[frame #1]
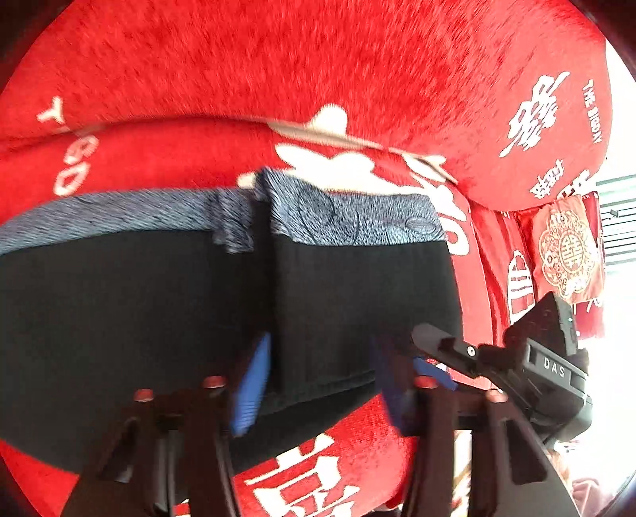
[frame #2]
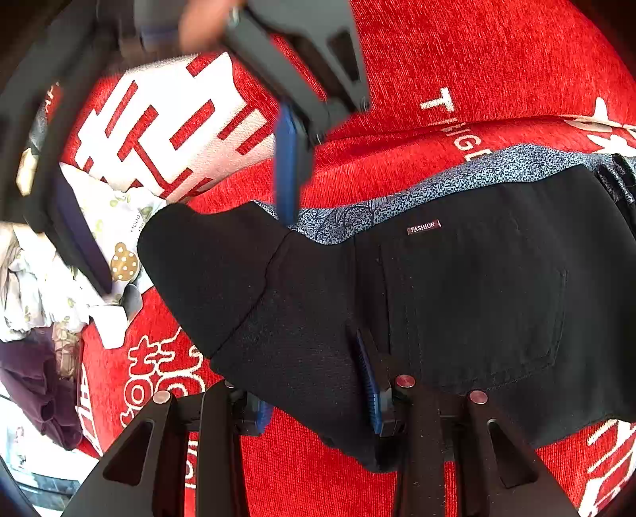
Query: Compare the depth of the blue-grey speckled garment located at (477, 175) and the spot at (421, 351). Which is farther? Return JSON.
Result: {"answer": "blue-grey speckled garment located at (477, 175)"}
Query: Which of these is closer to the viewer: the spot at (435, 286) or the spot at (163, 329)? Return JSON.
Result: {"answer": "spot at (435, 286)"}
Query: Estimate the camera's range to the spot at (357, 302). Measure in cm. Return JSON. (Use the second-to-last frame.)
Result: {"answer_cm": 15.9}
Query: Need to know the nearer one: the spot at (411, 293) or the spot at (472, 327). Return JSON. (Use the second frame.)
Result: {"answer": "spot at (472, 327)"}
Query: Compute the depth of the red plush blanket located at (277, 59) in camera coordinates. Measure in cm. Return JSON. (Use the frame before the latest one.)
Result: {"answer_cm": 11.7}
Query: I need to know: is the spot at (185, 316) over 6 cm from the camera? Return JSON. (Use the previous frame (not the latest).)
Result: {"answer": true}
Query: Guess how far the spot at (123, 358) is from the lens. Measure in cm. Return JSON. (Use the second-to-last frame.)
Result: {"answer_cm": 10.4}
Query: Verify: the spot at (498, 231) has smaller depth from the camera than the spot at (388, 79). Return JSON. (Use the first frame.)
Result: {"answer": false}
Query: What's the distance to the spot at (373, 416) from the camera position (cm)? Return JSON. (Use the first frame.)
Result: {"answer_cm": 20.5}
